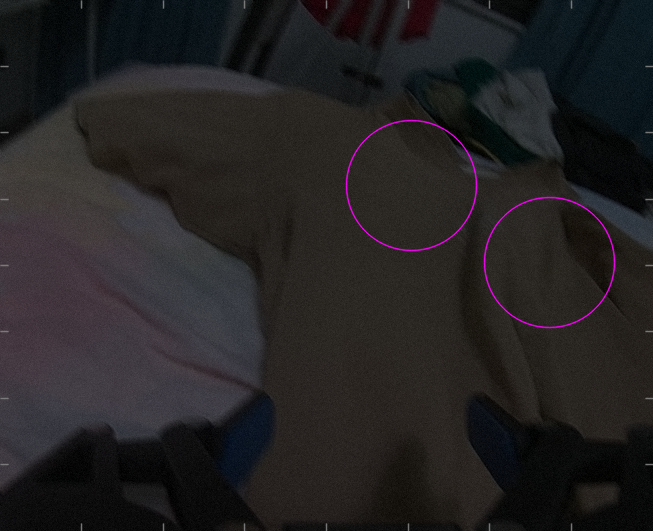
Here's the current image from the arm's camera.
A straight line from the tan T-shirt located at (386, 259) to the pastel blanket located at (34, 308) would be 21.1 cm long.
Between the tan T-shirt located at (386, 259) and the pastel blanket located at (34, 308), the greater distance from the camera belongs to the tan T-shirt.
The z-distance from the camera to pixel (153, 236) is 26.0 cm.
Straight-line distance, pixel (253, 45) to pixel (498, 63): 107.6 cm.
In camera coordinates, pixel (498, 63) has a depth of 159.0 cm.
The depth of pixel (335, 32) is 130.5 cm.
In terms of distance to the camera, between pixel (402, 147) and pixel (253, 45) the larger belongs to pixel (253, 45).
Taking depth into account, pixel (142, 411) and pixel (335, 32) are 139.3 cm apart.
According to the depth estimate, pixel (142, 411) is 16.6 cm from the camera.
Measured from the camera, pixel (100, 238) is 24.1 cm away.
